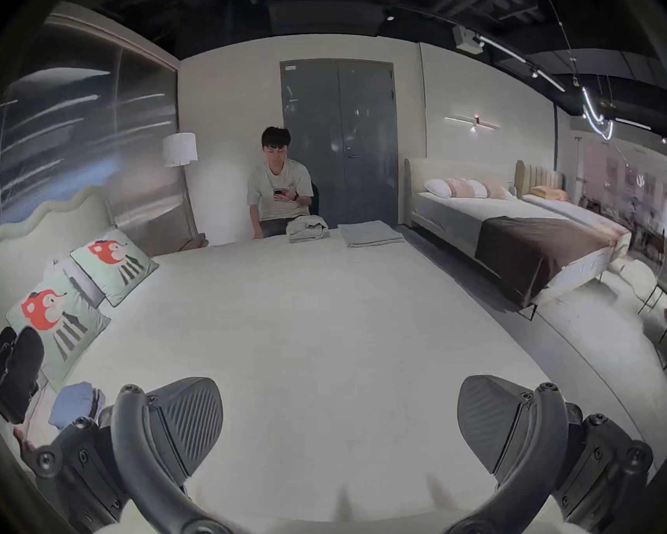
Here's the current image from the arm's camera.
From the camera, how far is the spot at pixel (208, 110)? around 2.00 meters
For this image, determine the depth of the spot at pixel (358, 317). around 0.60 meters
i need the depth for the spot at pixel (360, 77) around 2.11 meters
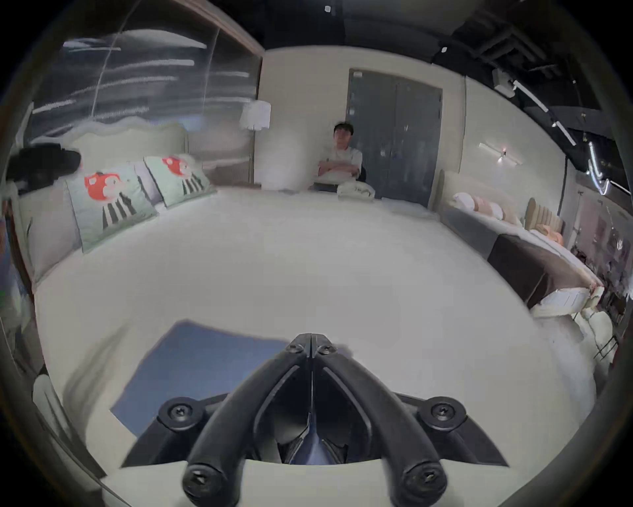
From the camera, how far is the spot at pixel (296, 134)? around 2.33 meters
For this image, determine the depth of the spot at pixel (202, 248). around 0.43 meters
i need the depth for the spot at pixel (362, 294) around 0.33 meters
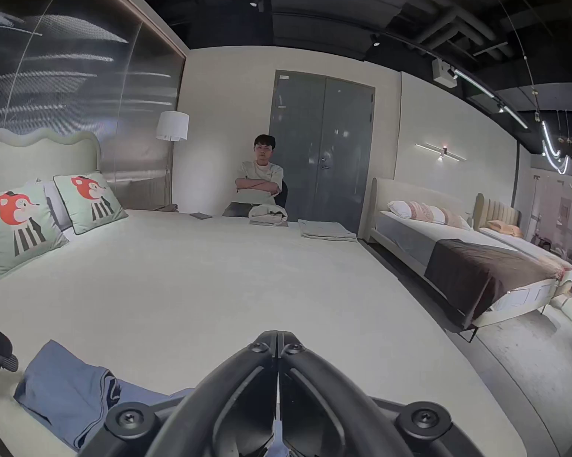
From the camera, how far is the spot at pixel (426, 311)? around 0.48 meters
For this image, determine the depth of the spot at pixel (447, 357). around 0.31 meters
i need the depth for the spot at pixel (352, 369) around 0.30 meters
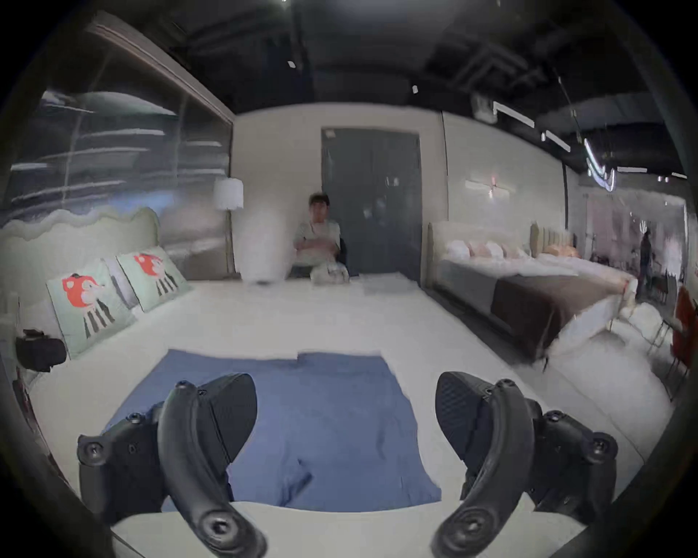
From the camera, how far is the spot at pixel (401, 408)? around 0.34 meters
For this image, determine the depth of the spot at pixel (322, 254). around 1.72 meters
i need the depth for the spot at pixel (490, 161) around 2.57 meters
